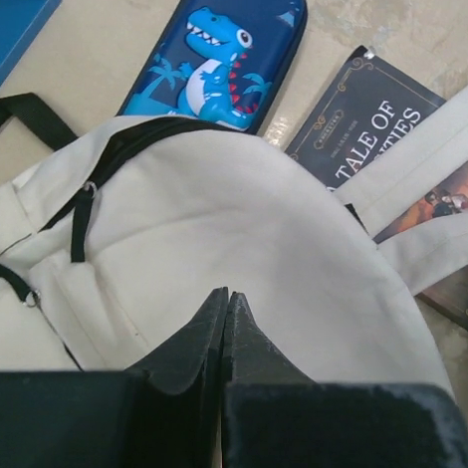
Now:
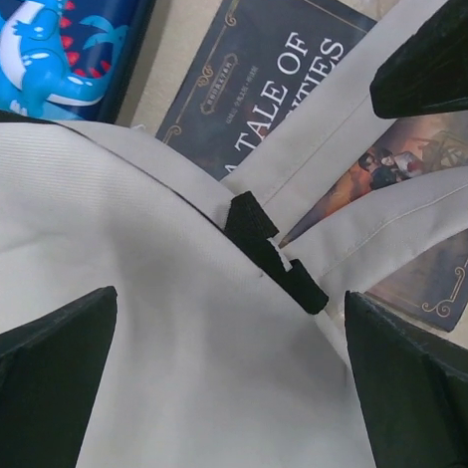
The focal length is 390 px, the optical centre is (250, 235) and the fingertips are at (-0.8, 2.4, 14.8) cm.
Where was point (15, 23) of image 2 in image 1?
[201, 72]
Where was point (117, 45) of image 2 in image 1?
[263, 94]
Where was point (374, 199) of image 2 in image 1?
[438, 223]
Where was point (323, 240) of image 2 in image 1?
[396, 249]
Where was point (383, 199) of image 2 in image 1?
[445, 223]
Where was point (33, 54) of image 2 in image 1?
[212, 93]
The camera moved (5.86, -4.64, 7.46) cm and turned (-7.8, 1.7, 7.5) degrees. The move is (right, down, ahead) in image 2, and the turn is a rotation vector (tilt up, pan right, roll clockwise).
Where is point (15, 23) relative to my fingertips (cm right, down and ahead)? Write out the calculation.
Same point in image 1: (201, 72)
Lens distortion: small
With the camera's turn undone = (201, 72) rotated by (7.8, -1.7, -7.5) degrees = (159, 14)
Disparity in x = 159 - 15 = 144 px
Pixels from centre = 159 - 250 = -91 px
Depth = (focal length * move right - pixels from centre * move ahead) / disparity = (390 * 5.86 - (-91) * 7.46) / 144 = (2285.4 - (-678.86)) / 144 = 2964.26 / 144 = 20.6 cm
Right of the camera ≈ -12.6 cm
Down from the camera ≈ -11.4 cm
Offset = (right, down, depth) - fingertips = (-12.6, -11.4, 20.6) - (-0.8, 2.4, 14.8) = (-11.8, -13.8, 5.8) cm
Between the fingers? no
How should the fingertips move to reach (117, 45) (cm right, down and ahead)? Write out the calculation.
Same point in image 1: (263, 94)
Lens distortion: small
With the camera's turn undone = (263, 94) rotated by (7.8, -1.7, -7.5) degrees = (229, 31)
Disparity in x = 229 - 117 = 112 px
Pixels from centre = 229 - 250 = -21 px
Depth = (focal length * move right - pixels from centre * move ahead) / disparity = (390 * 5.86 - (-21) * 7.46) / 112 = (2285.4 - (-156.66)) / 112 = 2442.06 / 112 = 21.8 cm
Right of the camera ≈ -7.6 cm
Down from the camera ≈ -10.8 cm
Offset = (right, down, depth) - fingertips = (-7.6, -10.8, 21.8) - (-0.8, 2.4, 14.8) = (-6.8, -13.2, 7.0) cm
Between the fingers? no
